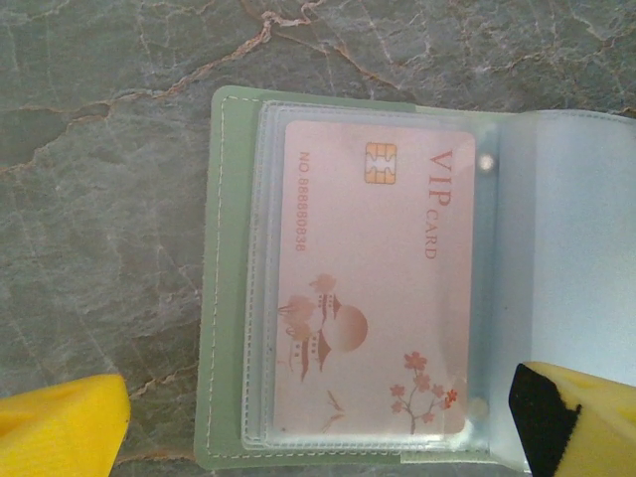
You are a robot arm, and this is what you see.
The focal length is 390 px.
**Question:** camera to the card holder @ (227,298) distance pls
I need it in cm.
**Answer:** 10.8

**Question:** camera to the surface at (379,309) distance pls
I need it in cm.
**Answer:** 10.8

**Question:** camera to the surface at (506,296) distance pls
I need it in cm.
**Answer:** 11.1

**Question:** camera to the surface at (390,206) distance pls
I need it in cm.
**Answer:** 10.9

